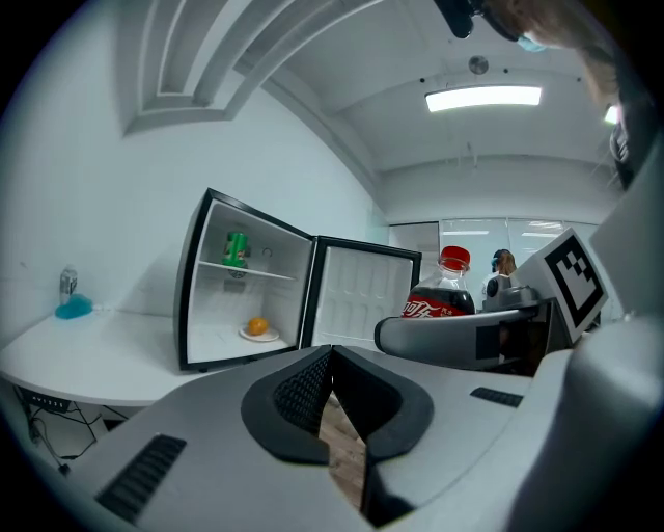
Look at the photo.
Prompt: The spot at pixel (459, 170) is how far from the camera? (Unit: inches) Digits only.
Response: 74.8

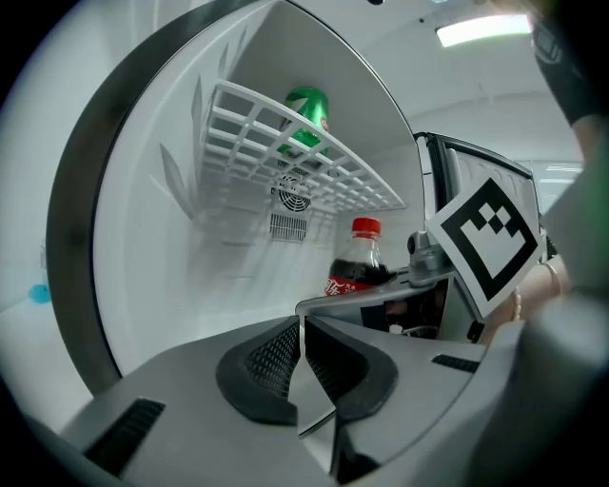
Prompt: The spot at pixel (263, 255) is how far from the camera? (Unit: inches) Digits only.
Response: 10.3

